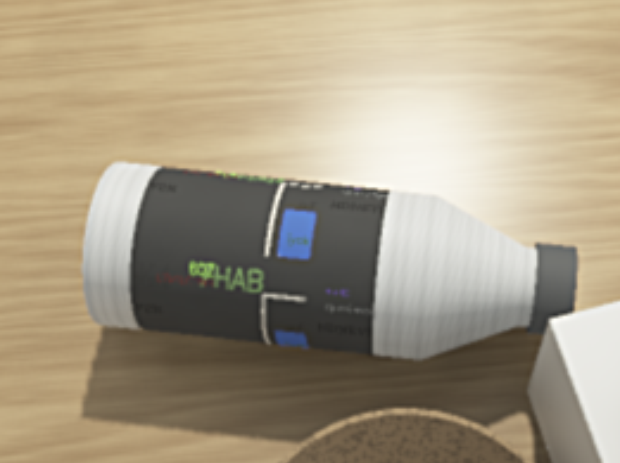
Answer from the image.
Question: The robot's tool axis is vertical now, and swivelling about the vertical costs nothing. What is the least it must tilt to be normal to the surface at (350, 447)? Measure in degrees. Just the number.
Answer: 56

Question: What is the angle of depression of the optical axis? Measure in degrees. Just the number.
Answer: 62

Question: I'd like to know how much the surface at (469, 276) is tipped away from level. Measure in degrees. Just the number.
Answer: 33

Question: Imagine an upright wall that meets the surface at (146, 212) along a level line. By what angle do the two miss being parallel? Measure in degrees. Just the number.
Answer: 89

